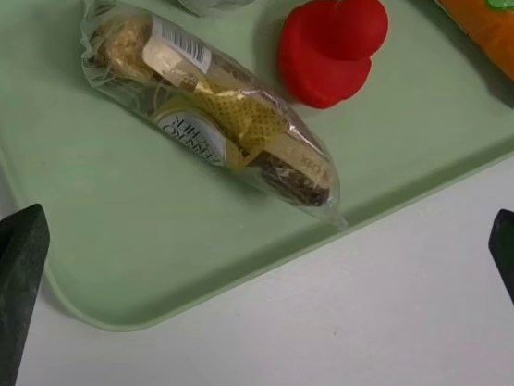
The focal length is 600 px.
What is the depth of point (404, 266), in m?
0.317
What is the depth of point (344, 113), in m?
0.291
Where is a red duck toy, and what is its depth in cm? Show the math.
Pixel: (335, 28)
Edge pixels: (278, 61), (383, 42)
Span in the image = √((383 - 278)² + (61 - 42)²) = 107 px
Real span ≈ 4.5 cm
Distance from the camera = focal length × real span / span in the image = 600 × 4.5 / 107 = 25.2 cm
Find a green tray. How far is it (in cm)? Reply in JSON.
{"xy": [166, 230], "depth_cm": 26.2}
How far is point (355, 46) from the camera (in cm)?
24.8
